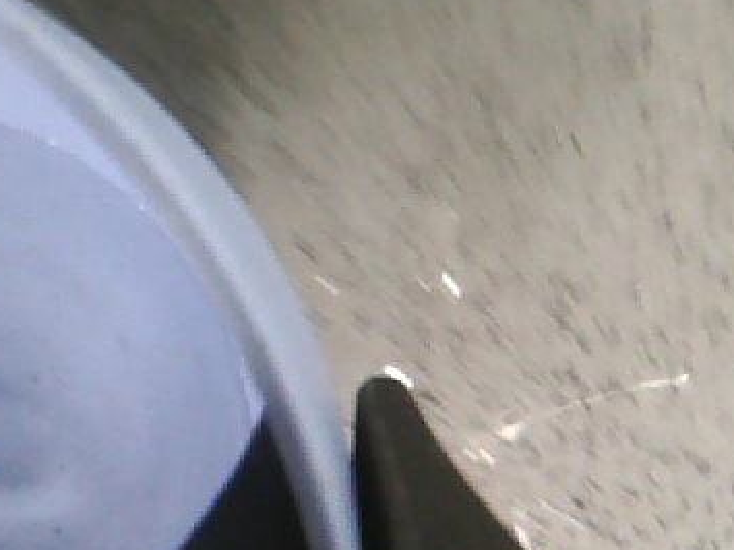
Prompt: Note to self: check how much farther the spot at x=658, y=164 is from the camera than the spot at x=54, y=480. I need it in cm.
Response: Approx. 4.4 centimeters

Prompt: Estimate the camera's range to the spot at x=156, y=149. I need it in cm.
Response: Approx. 18.2 centimeters

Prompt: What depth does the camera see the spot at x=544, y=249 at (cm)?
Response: Approx. 20.5 centimeters

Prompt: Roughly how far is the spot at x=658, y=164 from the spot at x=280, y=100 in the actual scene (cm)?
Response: Approx. 7.7 centimeters

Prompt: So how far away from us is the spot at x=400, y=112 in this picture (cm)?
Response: Approx. 20.4 centimeters

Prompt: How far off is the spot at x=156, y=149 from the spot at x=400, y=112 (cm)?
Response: Approx. 5.2 centimeters

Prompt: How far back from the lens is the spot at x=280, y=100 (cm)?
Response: Approx. 20.6 centimeters

